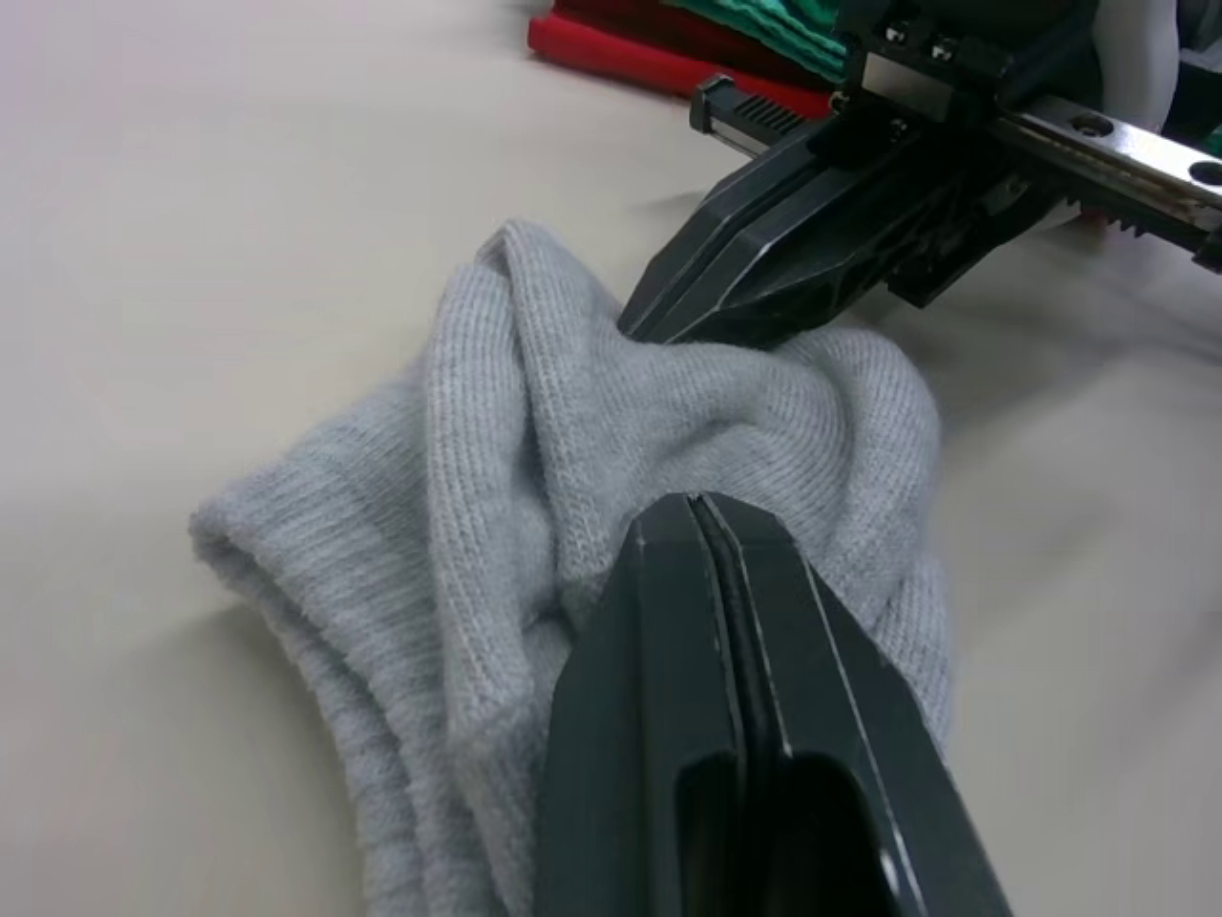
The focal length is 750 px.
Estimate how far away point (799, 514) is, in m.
0.102
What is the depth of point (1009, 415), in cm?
16.1
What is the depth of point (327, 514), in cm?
9.2
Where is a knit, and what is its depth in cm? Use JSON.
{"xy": [426, 549], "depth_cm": 9.1}
